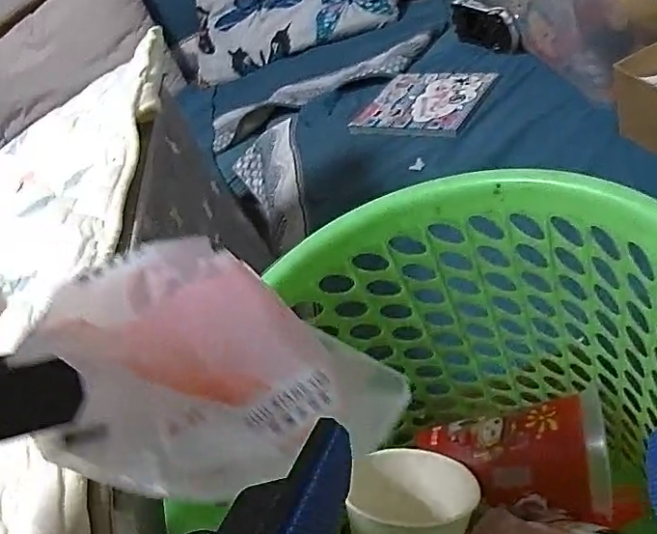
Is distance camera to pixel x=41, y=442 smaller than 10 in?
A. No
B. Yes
B
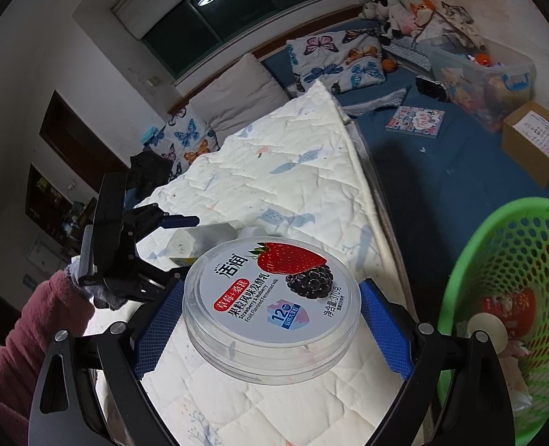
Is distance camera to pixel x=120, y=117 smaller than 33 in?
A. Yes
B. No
B
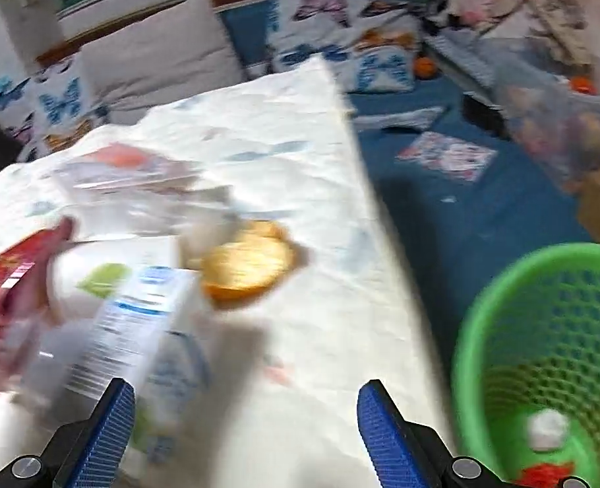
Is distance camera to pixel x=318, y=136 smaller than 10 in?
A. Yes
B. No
B
